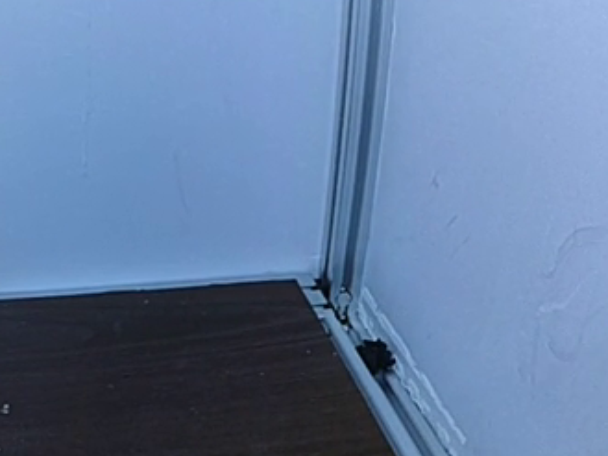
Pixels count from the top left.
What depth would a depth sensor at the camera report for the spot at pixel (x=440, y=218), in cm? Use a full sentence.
The spot at pixel (x=440, y=218) is at a depth of 41.6 cm.

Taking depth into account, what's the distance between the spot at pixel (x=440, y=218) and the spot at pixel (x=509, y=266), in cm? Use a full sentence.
From the spot at pixel (x=440, y=218) to the spot at pixel (x=509, y=266) it is 8.0 cm.

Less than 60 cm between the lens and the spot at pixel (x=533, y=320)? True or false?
True

